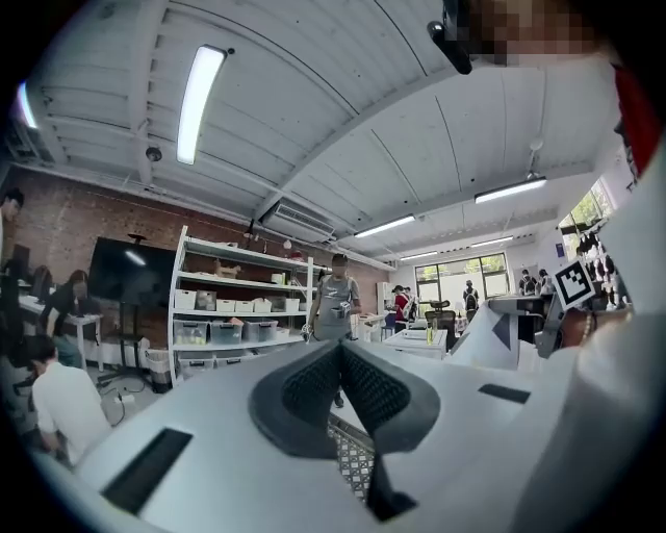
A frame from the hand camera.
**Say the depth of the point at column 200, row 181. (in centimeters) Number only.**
179.0

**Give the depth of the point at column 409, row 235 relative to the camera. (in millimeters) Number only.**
3958

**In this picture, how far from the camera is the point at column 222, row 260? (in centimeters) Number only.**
221.4

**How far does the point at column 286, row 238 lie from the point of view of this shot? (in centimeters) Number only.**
319.9

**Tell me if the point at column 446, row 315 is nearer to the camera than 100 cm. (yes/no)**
no

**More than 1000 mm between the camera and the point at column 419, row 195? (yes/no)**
yes

